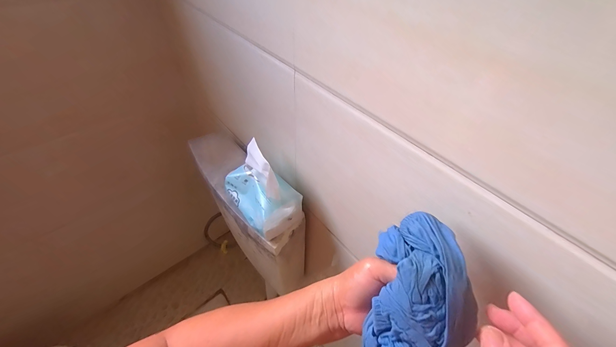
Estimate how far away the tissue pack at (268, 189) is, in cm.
51.5
